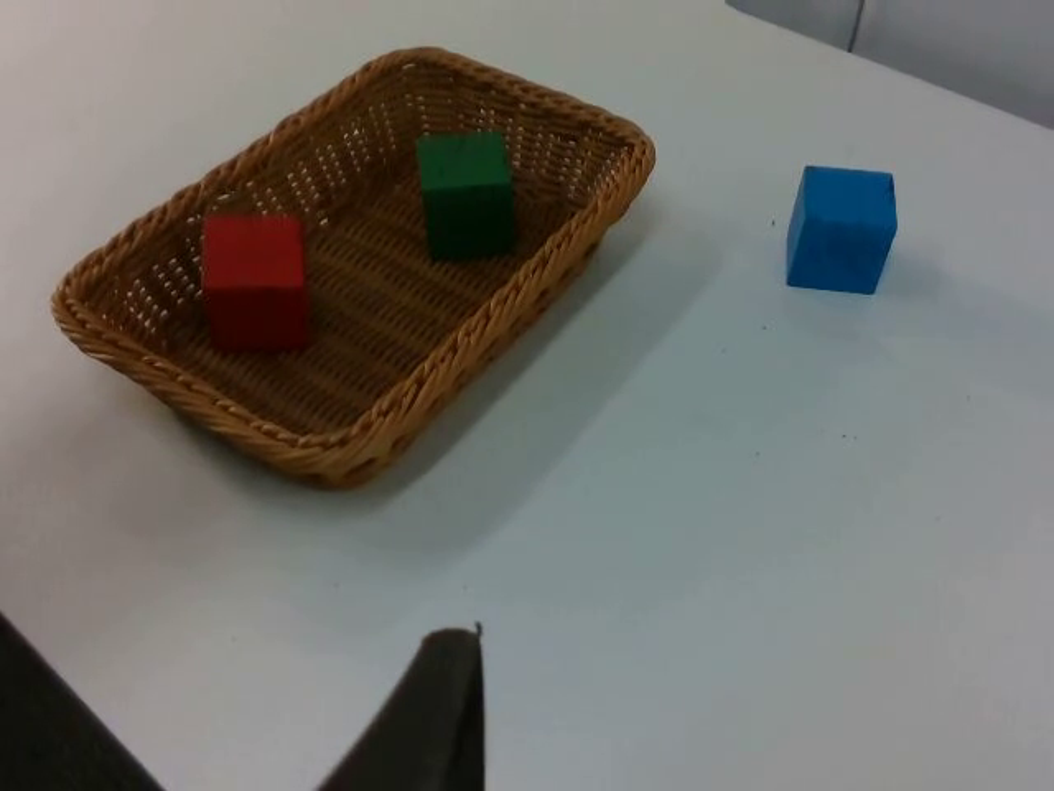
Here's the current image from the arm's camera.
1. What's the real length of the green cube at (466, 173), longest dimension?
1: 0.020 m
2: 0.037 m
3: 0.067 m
3: 0.067 m
